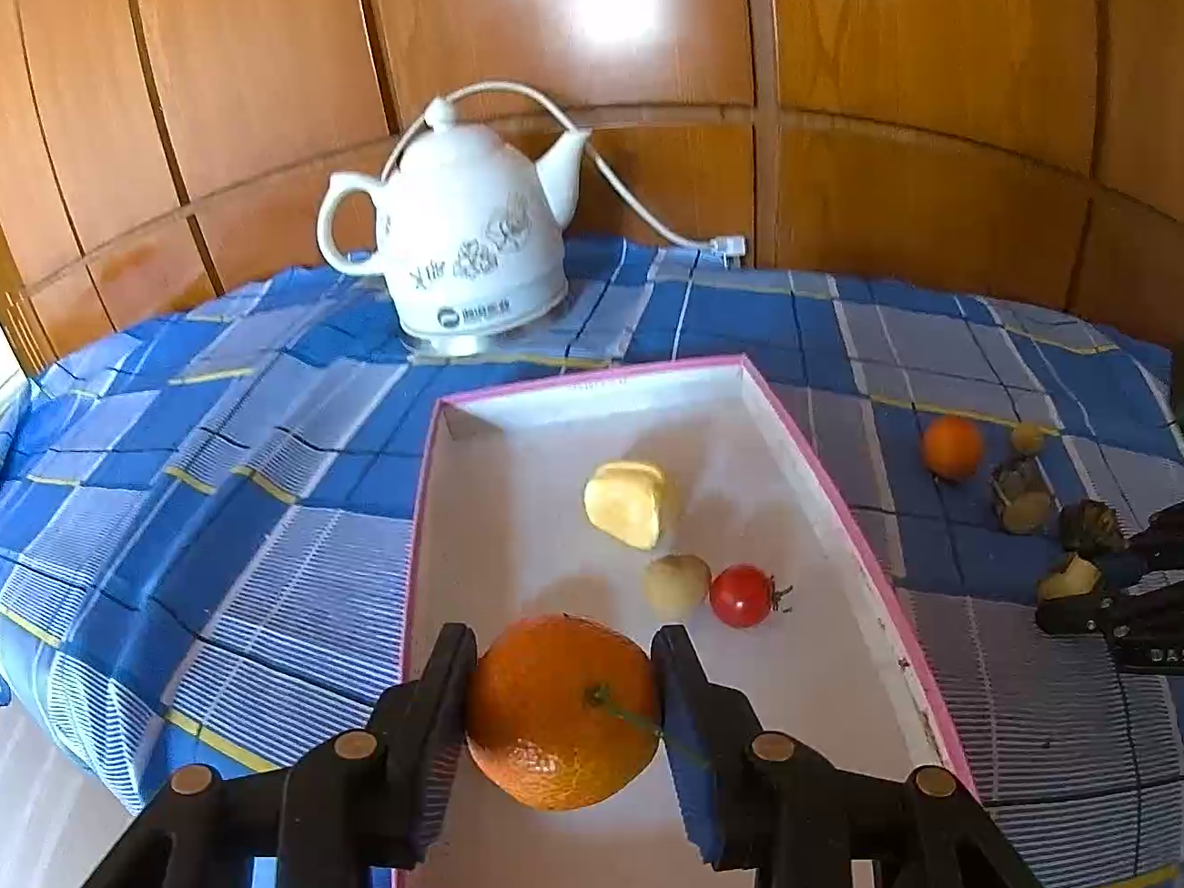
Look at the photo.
**Question:** How wide is the small tan fruit at (673, 581), so I know how far to open the claw?
[a] 0.027m
[b] 0.053m
[c] 0.013m
[d] 0.007m
**Answer:** a

**Question:** Compare the depth of the red tomato and the blue checked cloth. Which is farther?
[a] the red tomato
[b] the blue checked cloth
**Answer:** b

**Question:** Which has more distance from the camera: the small tan fruit at (673, 581) or the glazed white ceramic kettle?
[a] the glazed white ceramic kettle
[b] the small tan fruit
**Answer:** a

